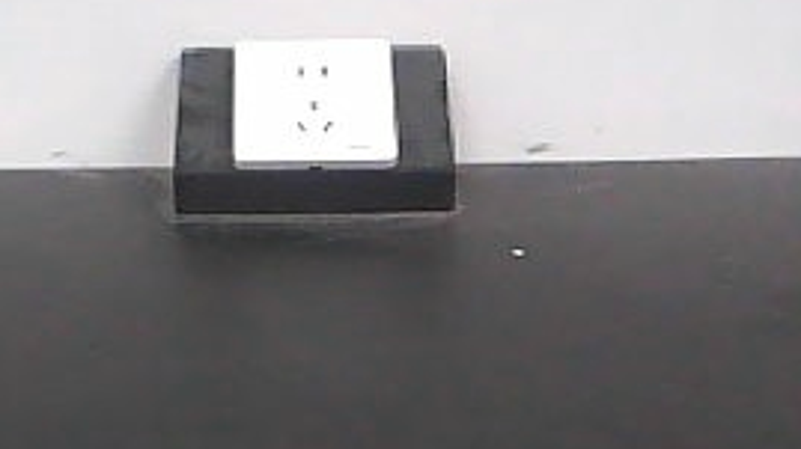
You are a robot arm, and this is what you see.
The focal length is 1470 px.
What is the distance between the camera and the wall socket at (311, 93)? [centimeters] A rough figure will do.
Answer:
78 cm.
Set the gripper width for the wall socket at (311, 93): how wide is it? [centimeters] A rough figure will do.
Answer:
9 cm.
